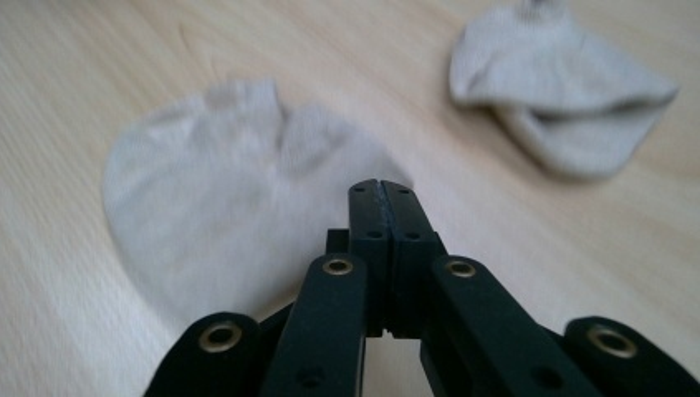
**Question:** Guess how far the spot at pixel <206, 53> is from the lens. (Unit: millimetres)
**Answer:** 178

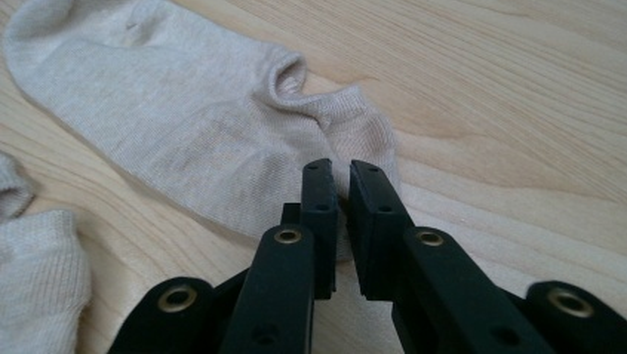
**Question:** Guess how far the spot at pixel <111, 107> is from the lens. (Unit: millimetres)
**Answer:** 114

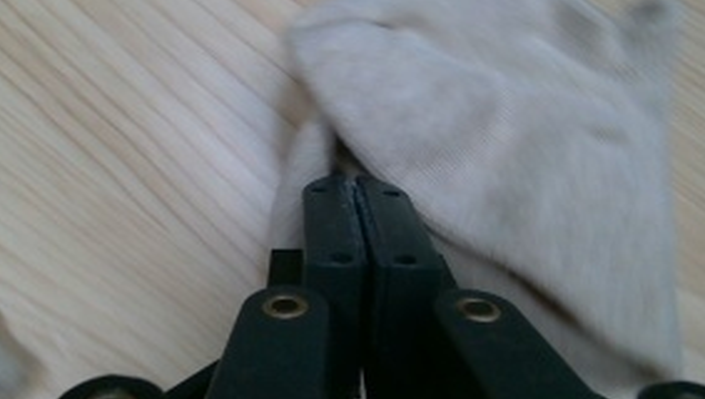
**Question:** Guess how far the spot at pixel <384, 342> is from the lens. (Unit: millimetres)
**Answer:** 74

